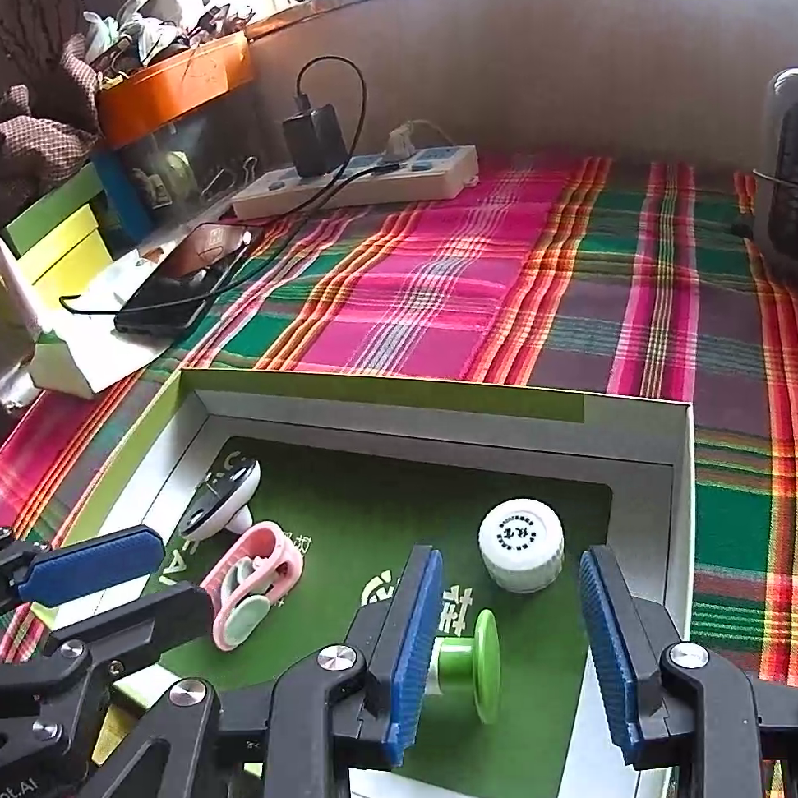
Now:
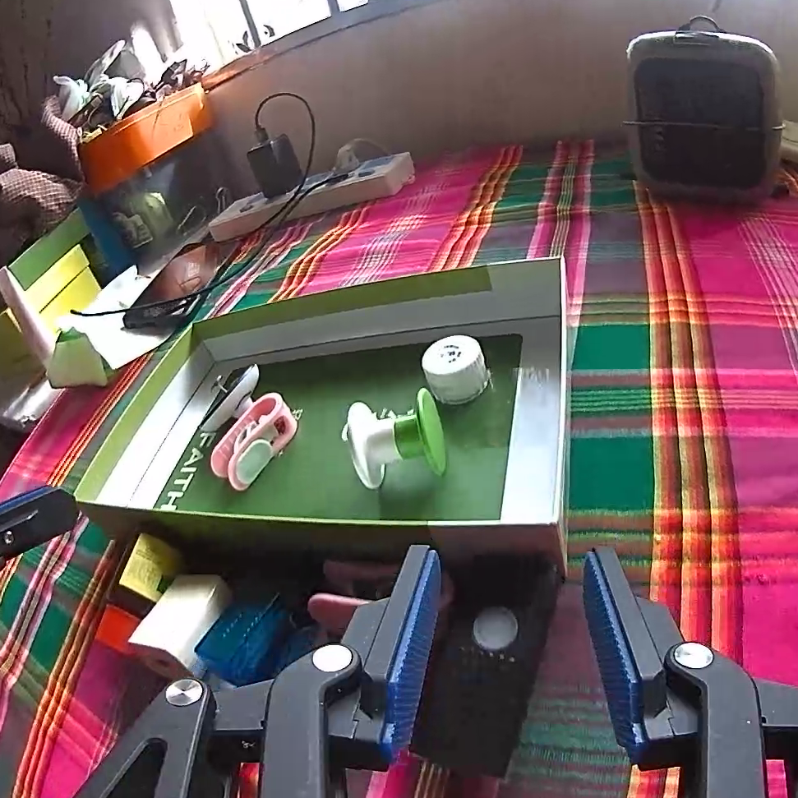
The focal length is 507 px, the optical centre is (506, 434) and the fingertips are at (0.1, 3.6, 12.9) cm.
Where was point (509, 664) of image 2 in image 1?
out of view
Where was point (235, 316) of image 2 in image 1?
[235, 372]
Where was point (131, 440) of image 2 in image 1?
[104, 520]
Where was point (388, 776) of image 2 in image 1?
out of view
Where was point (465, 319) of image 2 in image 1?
[539, 445]
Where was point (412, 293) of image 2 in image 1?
[472, 403]
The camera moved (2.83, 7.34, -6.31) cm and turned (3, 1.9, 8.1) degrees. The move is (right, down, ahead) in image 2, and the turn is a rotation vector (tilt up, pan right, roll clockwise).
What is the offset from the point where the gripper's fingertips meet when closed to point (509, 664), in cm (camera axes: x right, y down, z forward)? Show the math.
Same point in image 1: out of view, so can't triangulate
Depth by eye ≈ 12.5 cm
Right of the camera ≈ 0.1 cm
Down from the camera ≈ 6.1 cm
From the fingertips = (right, down, depth) - fingertips = (0.1, 6.1, 12.5) - (0.1, 3.6, 12.9) = (0.0, 2.5, -0.4) cm
Would closing now pinch that exact spot? no
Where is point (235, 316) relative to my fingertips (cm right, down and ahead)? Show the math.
Same point in image 1: (235, 372)
Lens distortion: too large to triangulate
Depth by eye ≈ 27.0 cm
Right of the camera ≈ -16.4 cm
Down from the camera ≈ -7.1 cm
From the fingertips = (right, down, depth) - fingertips = (-16.4, -7.1, 27.0) - (0.1, 3.6, 12.9) = (-16.5, -10.7, 14.1) cm
Would closing now pinch that exact spot? no
